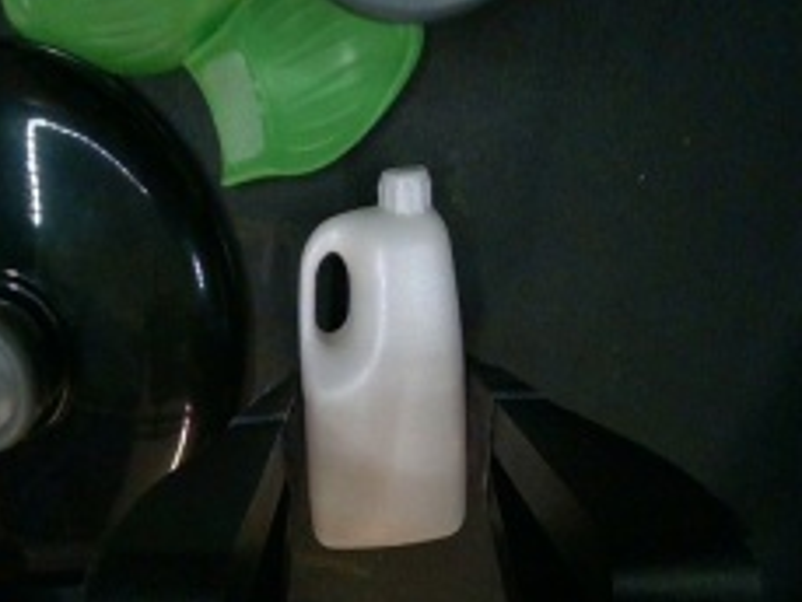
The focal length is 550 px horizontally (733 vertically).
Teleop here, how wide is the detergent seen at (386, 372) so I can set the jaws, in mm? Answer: I'd estimate 39 mm.
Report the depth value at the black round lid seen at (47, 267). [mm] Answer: Approximately 135 mm.
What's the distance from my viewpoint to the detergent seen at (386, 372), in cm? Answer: Maybe 12.9 cm.
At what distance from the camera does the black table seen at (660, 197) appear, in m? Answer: Depth: 0.150 m.
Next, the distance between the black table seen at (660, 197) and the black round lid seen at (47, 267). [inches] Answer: I get 6.4 in.
